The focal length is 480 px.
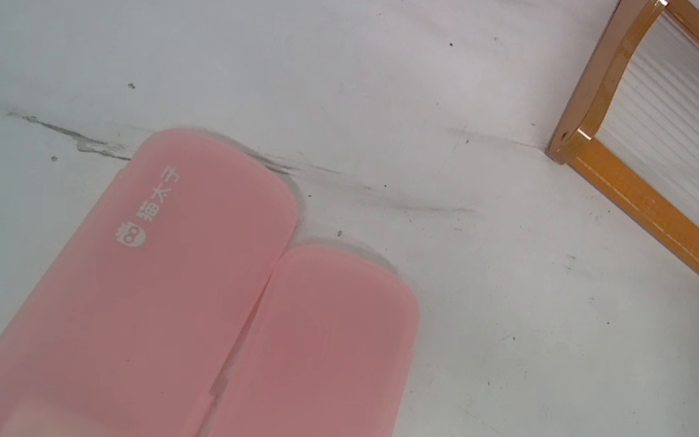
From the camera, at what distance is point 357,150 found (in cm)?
26.7

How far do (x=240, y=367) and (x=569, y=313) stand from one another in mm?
186

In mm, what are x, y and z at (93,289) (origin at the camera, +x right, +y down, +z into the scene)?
(-100, 28, 206)

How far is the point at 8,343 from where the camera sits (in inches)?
7.62

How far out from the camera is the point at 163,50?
0.843 ft

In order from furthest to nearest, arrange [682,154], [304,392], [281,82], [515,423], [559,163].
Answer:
1. [682,154]
2. [559,163]
3. [281,82]
4. [515,423]
5. [304,392]

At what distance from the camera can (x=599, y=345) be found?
0.881ft

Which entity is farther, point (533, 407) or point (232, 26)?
point (232, 26)

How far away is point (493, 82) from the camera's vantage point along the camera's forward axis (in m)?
0.31

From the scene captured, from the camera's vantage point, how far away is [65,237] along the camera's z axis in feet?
0.72

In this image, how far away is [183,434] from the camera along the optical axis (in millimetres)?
198

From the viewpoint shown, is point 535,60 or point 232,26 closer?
point 232,26

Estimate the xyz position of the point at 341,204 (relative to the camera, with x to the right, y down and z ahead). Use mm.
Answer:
(-2, -5, 256)

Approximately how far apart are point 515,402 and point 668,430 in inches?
4.27

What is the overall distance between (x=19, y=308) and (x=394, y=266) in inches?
6.34

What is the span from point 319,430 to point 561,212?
0.622 ft

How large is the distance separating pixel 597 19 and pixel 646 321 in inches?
8.22

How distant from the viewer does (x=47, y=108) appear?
23.5 cm

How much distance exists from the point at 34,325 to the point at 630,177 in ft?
1.02

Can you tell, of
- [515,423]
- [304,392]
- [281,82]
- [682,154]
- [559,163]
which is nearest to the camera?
[304,392]

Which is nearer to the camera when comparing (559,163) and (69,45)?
(69,45)

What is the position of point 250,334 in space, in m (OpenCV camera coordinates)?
(-0.041, 0.049, 0.216)

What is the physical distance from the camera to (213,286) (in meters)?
0.22
